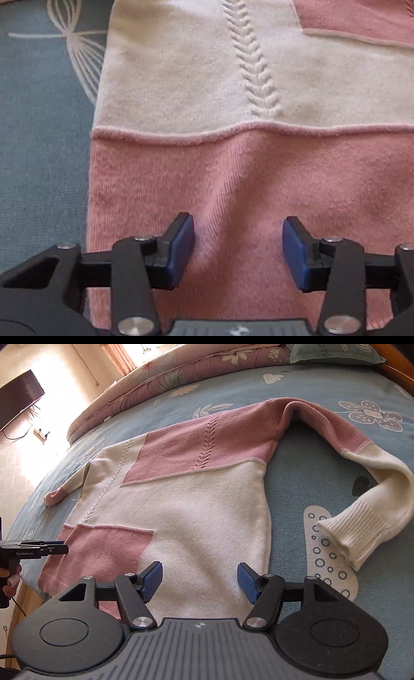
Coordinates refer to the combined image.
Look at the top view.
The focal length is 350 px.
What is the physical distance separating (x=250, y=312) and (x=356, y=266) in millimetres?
78

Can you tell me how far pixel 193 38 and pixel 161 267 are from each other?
172mm

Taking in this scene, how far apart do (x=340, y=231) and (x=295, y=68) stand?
0.119 metres

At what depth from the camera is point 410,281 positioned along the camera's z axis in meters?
0.074

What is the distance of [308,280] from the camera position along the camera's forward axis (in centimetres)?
10.1

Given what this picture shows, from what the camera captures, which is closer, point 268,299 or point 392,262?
point 392,262

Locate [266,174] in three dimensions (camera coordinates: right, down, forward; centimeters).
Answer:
(3.2, 0.4, 18.6)

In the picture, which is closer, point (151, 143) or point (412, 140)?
point (151, 143)

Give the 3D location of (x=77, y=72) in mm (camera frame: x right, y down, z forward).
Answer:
(-81, -57, 200)

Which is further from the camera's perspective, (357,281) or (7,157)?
(7,157)

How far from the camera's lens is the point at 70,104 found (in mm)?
189

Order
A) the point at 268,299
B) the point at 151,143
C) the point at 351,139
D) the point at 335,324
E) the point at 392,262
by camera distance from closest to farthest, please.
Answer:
the point at 335,324, the point at 392,262, the point at 268,299, the point at 151,143, the point at 351,139

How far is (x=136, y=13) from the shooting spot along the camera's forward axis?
0.728 ft

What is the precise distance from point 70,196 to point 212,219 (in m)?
0.071

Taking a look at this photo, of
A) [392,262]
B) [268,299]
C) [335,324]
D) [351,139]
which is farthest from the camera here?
[351,139]

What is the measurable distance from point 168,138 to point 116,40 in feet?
0.263

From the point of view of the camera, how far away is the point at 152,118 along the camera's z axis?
18.8cm

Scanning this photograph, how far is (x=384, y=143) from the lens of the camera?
21.3cm

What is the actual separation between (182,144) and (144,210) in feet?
0.139

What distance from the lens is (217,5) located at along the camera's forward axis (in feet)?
0.843

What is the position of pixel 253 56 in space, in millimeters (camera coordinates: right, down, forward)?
(31, -76, 230)

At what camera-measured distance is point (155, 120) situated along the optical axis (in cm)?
18.8

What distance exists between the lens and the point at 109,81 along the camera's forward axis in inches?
7.59
